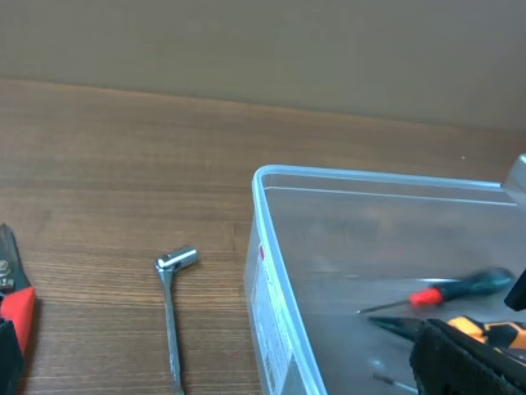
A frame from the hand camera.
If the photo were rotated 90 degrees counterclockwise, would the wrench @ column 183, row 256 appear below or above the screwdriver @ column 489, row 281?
Below

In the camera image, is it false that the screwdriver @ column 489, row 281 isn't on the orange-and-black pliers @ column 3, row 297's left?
No

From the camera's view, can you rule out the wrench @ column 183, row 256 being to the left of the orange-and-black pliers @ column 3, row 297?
Yes

